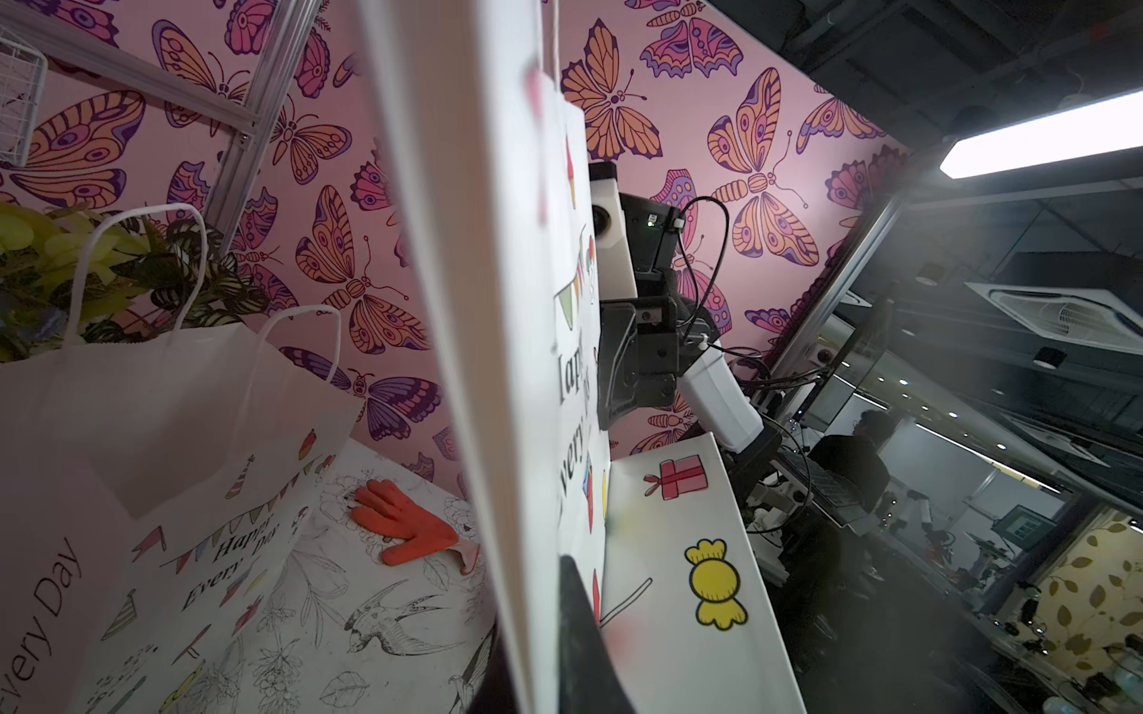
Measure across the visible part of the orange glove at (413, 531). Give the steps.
Real size: about 9.8 cm
Edge pixels: (388, 565), (428, 512)
Size in the image = sqrt((428 - 388)^2 + (565 - 512)^2) = 66 px
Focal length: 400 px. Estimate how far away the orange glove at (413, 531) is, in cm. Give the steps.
Distance from the camera = focal length * real size / size in the image = 400 * 9.8 / 66 = 59.4 cm
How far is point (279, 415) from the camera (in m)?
0.373
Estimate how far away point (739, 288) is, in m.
0.720
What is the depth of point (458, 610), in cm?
56.7
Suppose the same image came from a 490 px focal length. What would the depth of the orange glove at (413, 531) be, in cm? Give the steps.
Distance from the camera = focal length * real size / size in the image = 490 * 9.8 / 66 = 72.8 cm
